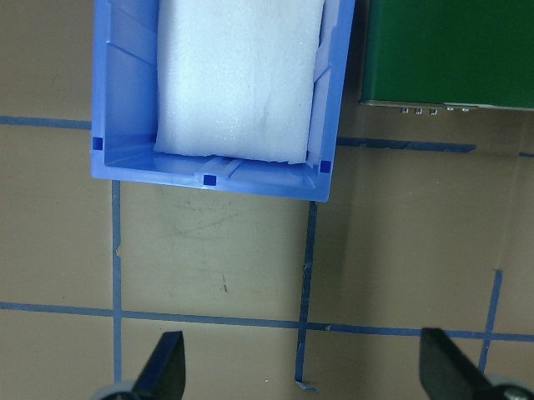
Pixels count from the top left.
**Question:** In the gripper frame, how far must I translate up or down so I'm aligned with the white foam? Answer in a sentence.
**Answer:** That's 7.0 inches up, gripper frame.

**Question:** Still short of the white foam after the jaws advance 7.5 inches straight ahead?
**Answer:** yep

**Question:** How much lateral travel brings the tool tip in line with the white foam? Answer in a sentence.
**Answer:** That's 1.9 inches to the left.

